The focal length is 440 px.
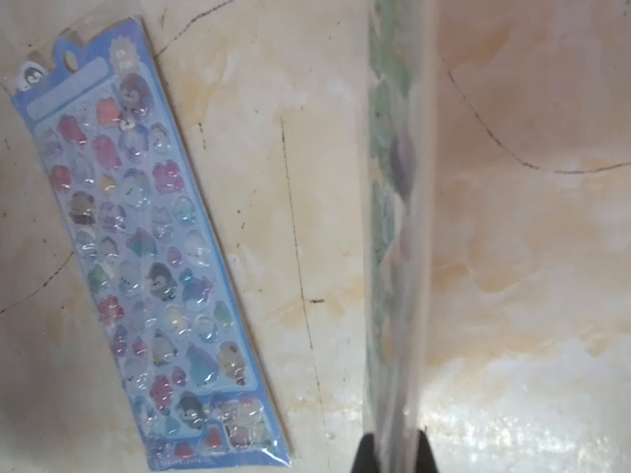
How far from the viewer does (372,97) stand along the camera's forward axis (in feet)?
0.49

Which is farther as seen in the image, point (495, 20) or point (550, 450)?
point (550, 450)

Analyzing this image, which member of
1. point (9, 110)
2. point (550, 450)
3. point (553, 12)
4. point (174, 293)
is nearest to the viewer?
point (553, 12)

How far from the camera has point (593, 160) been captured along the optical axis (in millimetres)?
118

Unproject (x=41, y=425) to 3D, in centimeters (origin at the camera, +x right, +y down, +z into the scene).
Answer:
(-16.6, 10.8, 31.7)

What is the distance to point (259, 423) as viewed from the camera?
0.708ft

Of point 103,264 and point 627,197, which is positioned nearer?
point 627,197

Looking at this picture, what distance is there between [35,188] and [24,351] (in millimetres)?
102

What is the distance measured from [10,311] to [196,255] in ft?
0.53

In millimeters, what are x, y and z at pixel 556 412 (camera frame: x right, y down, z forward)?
(82, 56, 141)

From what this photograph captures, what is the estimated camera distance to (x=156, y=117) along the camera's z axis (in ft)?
0.67

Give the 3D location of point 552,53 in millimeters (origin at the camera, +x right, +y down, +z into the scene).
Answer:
(70, -50, 117)

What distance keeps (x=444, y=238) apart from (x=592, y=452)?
0.08 m

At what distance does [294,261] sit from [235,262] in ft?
0.10

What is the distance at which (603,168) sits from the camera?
0.12 metres

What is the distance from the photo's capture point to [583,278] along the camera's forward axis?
127 millimetres

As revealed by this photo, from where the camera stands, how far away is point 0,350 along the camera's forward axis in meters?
0.32

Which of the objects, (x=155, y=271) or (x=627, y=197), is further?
(x=155, y=271)

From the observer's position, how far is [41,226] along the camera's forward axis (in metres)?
0.27

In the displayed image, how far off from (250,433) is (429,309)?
112 mm

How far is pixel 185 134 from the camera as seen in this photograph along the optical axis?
0.20 meters

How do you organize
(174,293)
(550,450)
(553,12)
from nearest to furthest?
1. (553,12)
2. (550,450)
3. (174,293)

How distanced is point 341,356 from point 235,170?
3.25 inches
